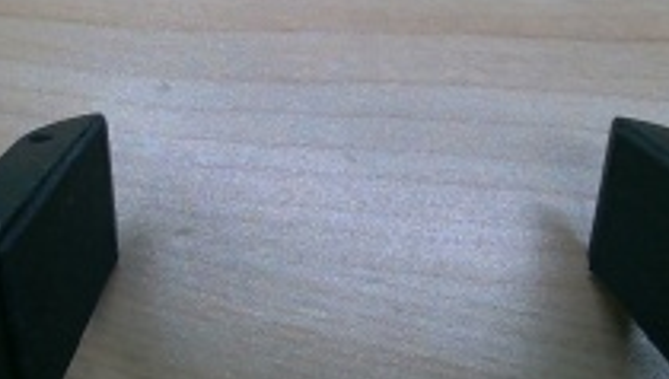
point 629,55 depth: 12 cm
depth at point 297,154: 11 cm
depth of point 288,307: 10 cm
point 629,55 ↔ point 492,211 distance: 4 cm
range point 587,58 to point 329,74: 5 cm
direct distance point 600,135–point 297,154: 5 cm
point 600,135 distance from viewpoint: 12 cm
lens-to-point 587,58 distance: 12 cm
